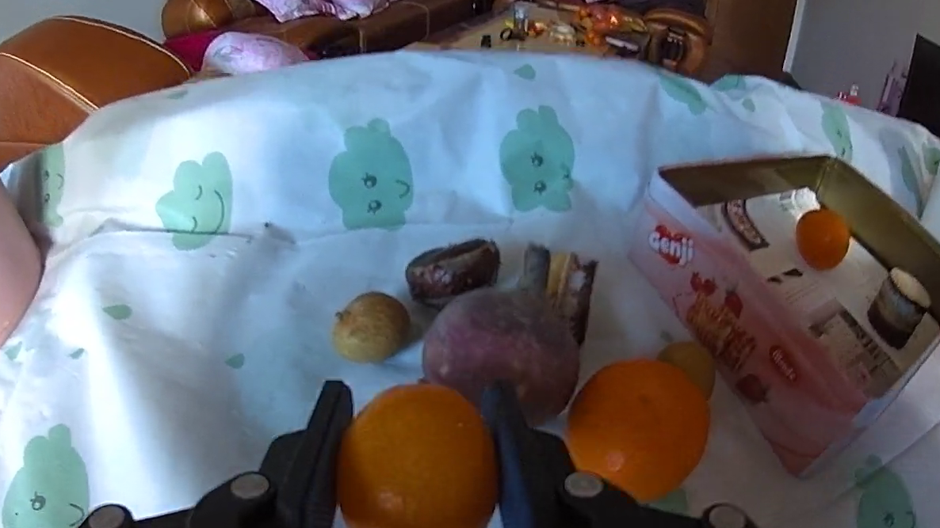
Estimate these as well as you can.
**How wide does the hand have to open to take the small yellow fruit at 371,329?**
Around 2.8 centimeters, I'd say.

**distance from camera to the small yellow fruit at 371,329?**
That's 17.4 centimeters.

